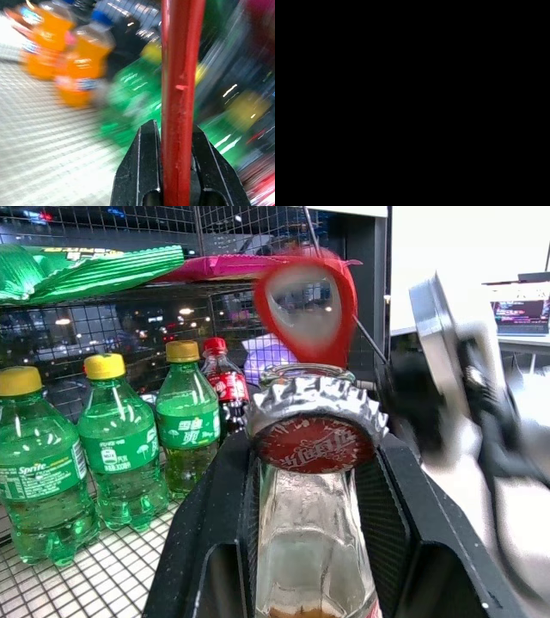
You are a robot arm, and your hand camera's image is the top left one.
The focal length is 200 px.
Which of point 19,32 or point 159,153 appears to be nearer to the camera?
point 159,153

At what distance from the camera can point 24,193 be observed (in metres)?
0.175

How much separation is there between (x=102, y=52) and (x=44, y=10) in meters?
0.126

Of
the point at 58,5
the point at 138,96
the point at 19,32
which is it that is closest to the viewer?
the point at 138,96

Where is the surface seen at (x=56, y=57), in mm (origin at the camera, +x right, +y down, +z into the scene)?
(-140, -79, 354)

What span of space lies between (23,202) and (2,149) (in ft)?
0.216

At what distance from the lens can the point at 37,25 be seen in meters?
0.338

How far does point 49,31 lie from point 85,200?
0.903 feet

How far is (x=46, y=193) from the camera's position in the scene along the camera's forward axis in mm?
185

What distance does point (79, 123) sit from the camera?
0.313m

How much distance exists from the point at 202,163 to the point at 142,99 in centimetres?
19.6

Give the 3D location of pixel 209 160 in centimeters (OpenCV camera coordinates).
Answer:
(2.5, 2.0, 6.8)

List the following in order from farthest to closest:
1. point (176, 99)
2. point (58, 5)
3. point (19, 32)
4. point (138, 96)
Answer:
point (19, 32), point (58, 5), point (138, 96), point (176, 99)

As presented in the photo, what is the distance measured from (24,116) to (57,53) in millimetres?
136

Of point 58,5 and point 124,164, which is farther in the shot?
point 58,5

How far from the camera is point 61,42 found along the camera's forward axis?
0.353 m

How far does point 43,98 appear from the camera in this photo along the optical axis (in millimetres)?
329

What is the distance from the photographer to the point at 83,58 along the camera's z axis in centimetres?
30.6

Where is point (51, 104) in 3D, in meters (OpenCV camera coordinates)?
(-0.135, 0.003, 0.321)

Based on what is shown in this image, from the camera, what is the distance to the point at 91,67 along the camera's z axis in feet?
1.013

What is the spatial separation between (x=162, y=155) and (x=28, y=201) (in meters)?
0.165

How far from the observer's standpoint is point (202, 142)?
7.5 cm

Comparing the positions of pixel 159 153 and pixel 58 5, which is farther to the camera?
pixel 58 5
